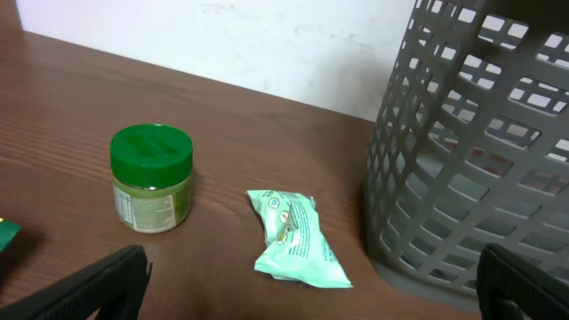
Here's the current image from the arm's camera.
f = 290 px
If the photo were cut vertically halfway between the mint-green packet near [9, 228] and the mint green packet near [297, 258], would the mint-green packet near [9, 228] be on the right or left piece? Left.
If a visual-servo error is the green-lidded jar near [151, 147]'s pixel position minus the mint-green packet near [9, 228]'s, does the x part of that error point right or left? Right.
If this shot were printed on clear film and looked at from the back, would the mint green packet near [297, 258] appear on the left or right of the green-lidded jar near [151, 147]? Left.
